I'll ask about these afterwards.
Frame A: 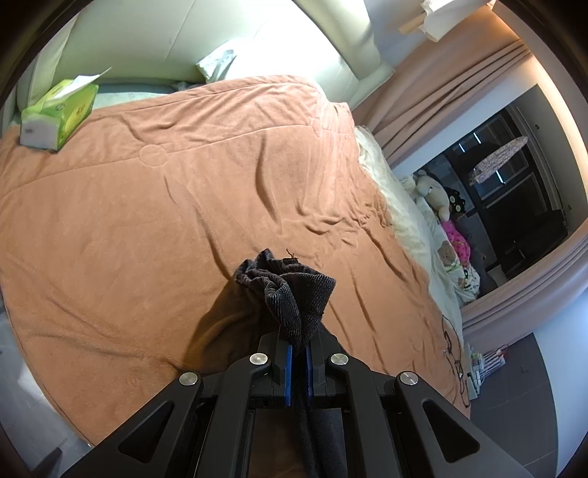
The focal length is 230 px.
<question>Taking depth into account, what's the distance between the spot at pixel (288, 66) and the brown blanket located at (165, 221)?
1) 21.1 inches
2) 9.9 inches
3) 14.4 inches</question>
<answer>1)</answer>
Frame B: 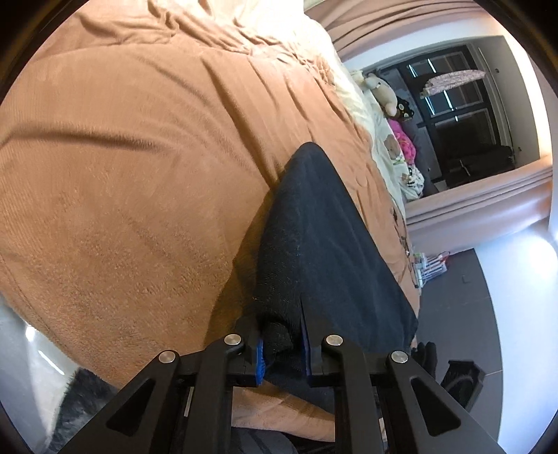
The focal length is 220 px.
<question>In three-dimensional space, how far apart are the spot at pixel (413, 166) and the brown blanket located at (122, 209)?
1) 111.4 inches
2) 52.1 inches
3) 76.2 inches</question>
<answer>3)</answer>
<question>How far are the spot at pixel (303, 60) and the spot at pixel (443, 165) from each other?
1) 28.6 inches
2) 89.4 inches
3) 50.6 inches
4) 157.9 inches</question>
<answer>2)</answer>
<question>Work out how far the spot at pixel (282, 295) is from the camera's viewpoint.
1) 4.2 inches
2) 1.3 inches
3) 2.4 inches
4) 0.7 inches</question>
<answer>1)</answer>
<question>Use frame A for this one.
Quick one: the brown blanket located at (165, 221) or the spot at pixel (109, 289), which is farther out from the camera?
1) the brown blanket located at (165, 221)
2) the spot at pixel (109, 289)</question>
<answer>1)</answer>
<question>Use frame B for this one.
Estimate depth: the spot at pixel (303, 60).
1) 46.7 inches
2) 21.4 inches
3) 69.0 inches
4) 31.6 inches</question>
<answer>2)</answer>
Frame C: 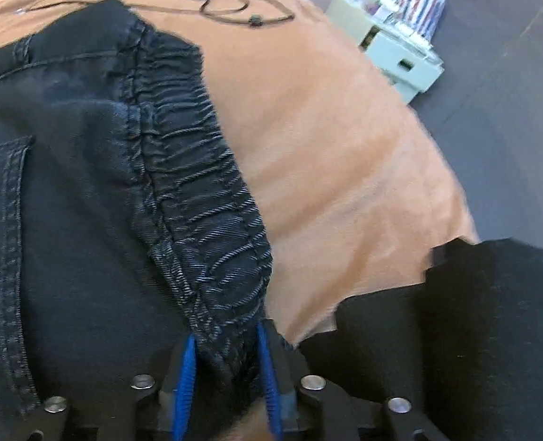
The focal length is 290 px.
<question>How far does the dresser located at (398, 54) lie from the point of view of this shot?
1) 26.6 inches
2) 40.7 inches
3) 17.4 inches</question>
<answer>2)</answer>
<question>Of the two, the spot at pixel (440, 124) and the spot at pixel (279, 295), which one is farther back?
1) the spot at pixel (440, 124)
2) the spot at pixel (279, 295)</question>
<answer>1)</answer>
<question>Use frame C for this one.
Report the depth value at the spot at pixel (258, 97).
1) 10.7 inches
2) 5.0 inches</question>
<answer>1)</answer>
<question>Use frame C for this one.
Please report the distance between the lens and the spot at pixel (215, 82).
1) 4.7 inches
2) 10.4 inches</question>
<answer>2)</answer>
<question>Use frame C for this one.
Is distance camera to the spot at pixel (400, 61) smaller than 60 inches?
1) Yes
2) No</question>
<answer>1)</answer>
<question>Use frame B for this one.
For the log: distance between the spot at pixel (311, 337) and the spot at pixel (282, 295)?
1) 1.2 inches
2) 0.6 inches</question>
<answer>1)</answer>
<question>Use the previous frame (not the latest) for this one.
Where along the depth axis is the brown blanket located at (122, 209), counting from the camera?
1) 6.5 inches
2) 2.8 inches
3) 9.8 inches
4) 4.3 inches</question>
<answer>4)</answer>
